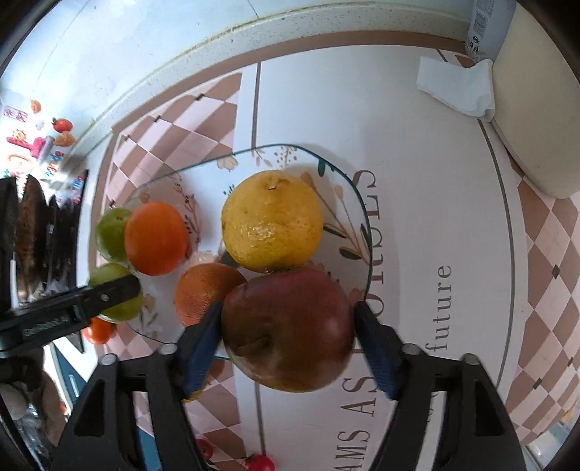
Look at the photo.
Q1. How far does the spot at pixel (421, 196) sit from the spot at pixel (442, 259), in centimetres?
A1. 5.0 centimetres

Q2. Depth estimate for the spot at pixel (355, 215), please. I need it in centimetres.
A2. 13.5 centimetres

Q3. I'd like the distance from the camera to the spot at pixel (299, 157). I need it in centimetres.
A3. 15.0 centimetres

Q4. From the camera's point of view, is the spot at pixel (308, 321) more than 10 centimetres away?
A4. No

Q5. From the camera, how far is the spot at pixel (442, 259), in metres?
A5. 0.137 metres

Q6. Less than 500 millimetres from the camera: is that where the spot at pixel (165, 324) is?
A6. Yes

